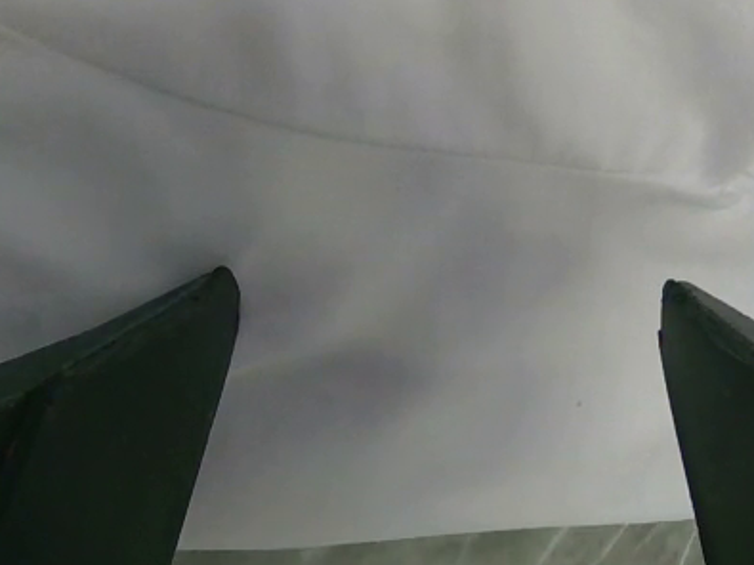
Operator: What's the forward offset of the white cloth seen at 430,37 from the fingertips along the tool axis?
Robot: 4.6 centimeters.
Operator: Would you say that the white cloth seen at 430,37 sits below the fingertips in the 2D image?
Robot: No.
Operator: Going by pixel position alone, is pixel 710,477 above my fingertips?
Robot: No.
